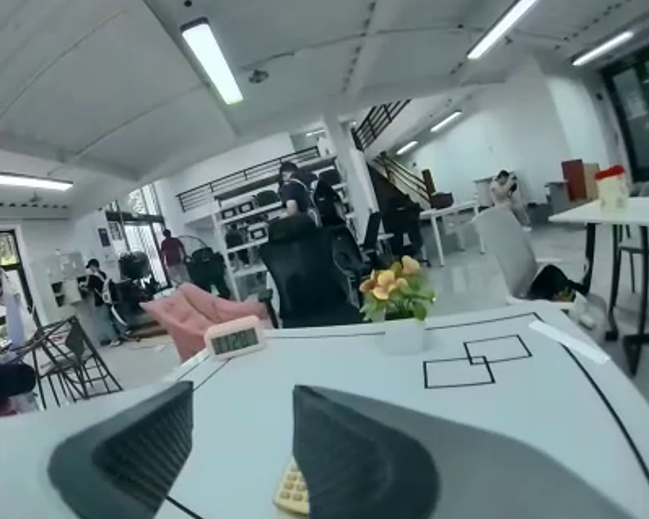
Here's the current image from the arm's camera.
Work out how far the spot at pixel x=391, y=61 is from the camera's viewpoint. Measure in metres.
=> 2.891 m
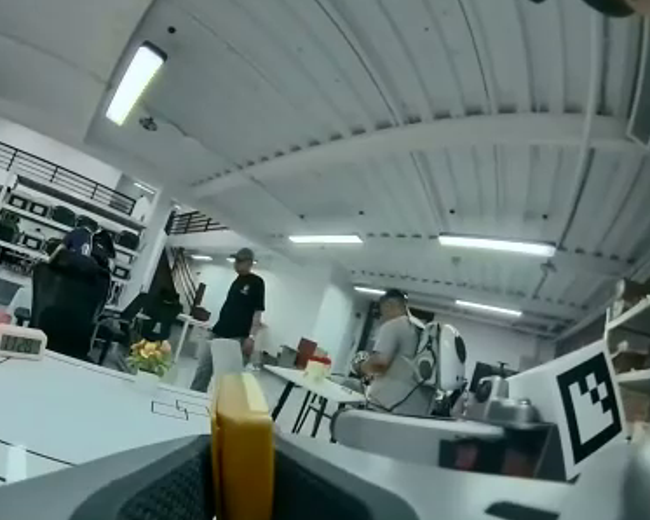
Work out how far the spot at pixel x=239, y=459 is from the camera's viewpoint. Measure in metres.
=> 0.071 m
